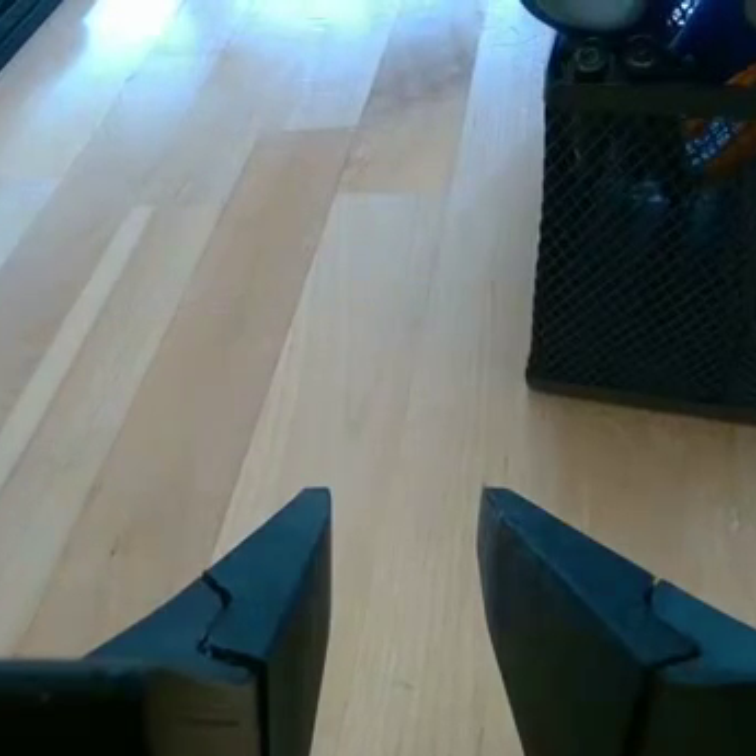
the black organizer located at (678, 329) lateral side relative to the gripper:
right
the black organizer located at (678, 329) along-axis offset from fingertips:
0.084 metres
